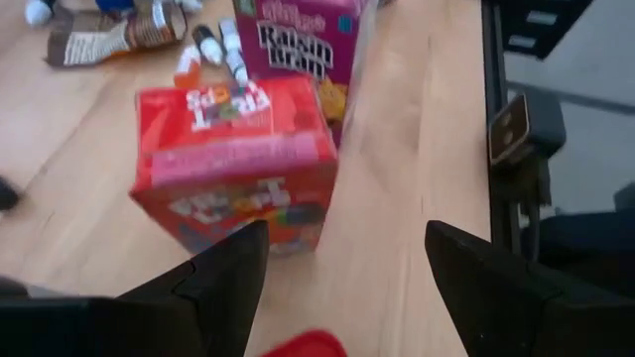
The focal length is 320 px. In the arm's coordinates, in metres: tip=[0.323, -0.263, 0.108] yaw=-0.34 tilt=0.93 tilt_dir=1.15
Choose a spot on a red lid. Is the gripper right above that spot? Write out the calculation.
Red lid: pixel (312, 338)
Where the gripper would land: (318, 307)
Offset right in the image ≈ -0.003 m
Offset up in the image ≈ -0.017 m
Image right, in the arm's axes = (cos(yaw), sin(yaw)) = (cos(-0.34), sin(-0.34)) = (0.943, -0.333)
Image up, in the arm's axes = (-sin(yaw), cos(yaw)) = (0.333, 0.943)
Move = offset right × image right + offset up × image up = -0.003 × (0.943, -0.333) + (-0.017) × (0.333, 0.943) = (-0.008, -0.015) m
Target = tip + move = (0.323, -0.263) + (-0.008, -0.015) = (0.315, -0.278) m
Length of the move = √((-0.008)² + (-0.015)²) = 0.017 m
Lined up (within 0.02 m)? 0.017 < 0.02, so yes
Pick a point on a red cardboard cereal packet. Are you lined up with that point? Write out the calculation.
Red cardboard cereal packet: pixel (236, 162)
Where the gripper would land: (318, 307)
Offset right in the image ≈ -0.039 m
Offset up in the image ≈ 0.020 m
Image right, in the arm's axes = (cos(yaw), sin(yaw)) = (cos(-0.34), sin(-0.34)) = (0.943, -0.333)
Image up, in the arm's axes = (-sin(yaw), cos(yaw)) = (0.333, 0.943)
Move = offset right × image right + offset up × image up = -0.039 × (0.943, -0.333) + 0.020 × (0.333, 0.943) = (-0.030, 0.032) m
Target = tip + move = (0.323, -0.263) + (-0.030, 0.032) = (0.293, -0.231) m
Length of the move = √((-0.030)² + 0.032²) = 0.044 m
Lined up (within 0.02 m)? 0.044 ≥ 0.02, so no
